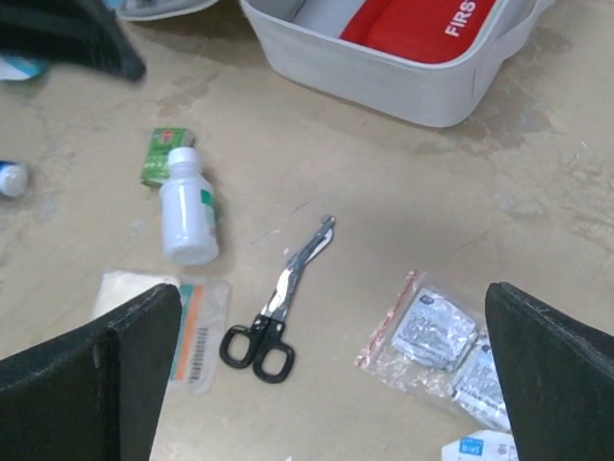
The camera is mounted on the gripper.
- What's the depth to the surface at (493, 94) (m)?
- about 0.453 metres
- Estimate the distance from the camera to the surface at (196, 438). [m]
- about 0.412 metres
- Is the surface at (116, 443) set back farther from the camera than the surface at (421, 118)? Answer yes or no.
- no
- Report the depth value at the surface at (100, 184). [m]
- about 0.532 metres
